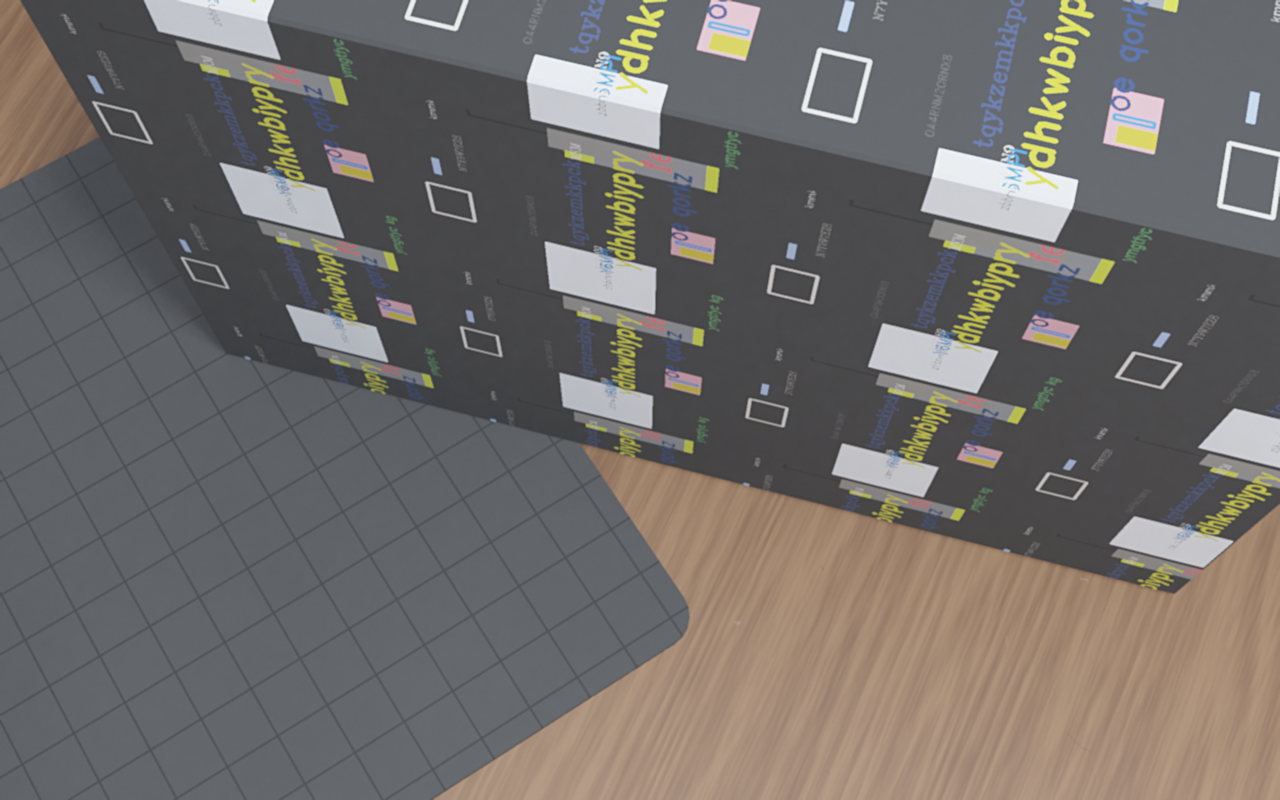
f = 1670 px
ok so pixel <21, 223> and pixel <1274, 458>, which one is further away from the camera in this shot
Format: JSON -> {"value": "pixel <21, 223>"}
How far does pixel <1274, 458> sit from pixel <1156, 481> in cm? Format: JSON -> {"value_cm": 3.5}
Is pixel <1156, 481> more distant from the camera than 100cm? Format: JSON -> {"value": false}
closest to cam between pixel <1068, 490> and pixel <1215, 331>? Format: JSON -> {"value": "pixel <1215, 331>"}
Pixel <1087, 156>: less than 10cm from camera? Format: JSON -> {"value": false}
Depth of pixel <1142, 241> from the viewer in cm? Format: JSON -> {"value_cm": 30.8}
